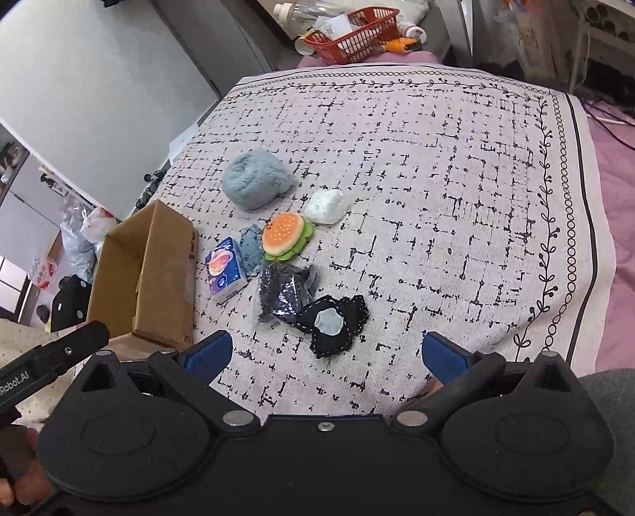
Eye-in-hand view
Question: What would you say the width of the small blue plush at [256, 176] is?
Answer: ~8.4 centimeters

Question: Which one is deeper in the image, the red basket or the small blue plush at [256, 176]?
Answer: the red basket

